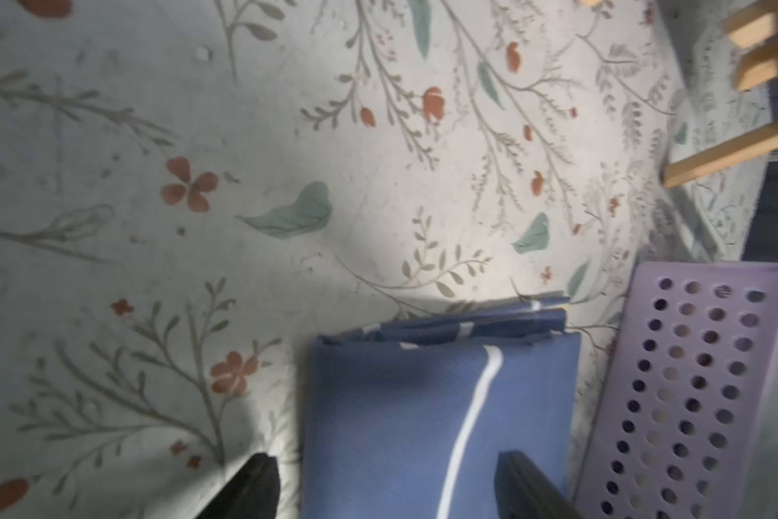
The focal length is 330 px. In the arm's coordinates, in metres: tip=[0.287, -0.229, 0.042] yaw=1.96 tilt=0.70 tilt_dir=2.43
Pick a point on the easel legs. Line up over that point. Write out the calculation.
Easel legs: at (752, 140)
Where the gripper would land: (355, 440)
Error right in the picture ≈ 0.289 m
Error up in the picture ≈ 0.113 m
Picture right, in the arm's axes = (cos(yaw), sin(yaw)) = (cos(1.96), sin(1.96)) = (-0.379, 0.925)
Picture up, in the arm's axes = (-sin(yaw), cos(yaw)) = (-0.925, -0.379)
Move = error right × picture right + error up × picture up = 0.289 × (-0.379, 0.925) + 0.113 × (-0.925, -0.379) = (-0.214, 0.224) m
New position = tip + move = (0.287, -0.229) + (-0.214, 0.224) = (0.073, -0.005) m
Distance to move = √((-0.214)² + 0.224²) = 0.310 m
Lined up before the move (within 0.02 m)? 0.310 ≥ 0.02, so no
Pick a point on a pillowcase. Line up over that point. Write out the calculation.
Pillowcase: at (422, 421)
Where the gripper would land: (355, 440)
Error right in the picture ≈ 0.025 m
Error up in the picture ≈ -0.002 m
Picture right, in the arm's axes = (cos(yaw), sin(yaw)) = (cos(1.96), sin(1.96)) = (-0.379, 0.925)
Picture up, in the arm's axes = (-sin(yaw), cos(yaw)) = (-0.925, -0.379)
Move = error right × picture right + error up × picture up = 0.025 × (-0.379, 0.925) + (-0.002) × (-0.925, -0.379) = (-0.008, 0.024) m
New position = tip + move = (0.287, -0.229) + (-0.008, 0.024) = (0.279, -0.205) m
Distance to move = √((-0.008)² + 0.024²) = 0.025 m
Lined up before the move (within 0.02 m)? 0.025 ≥ 0.02, so no
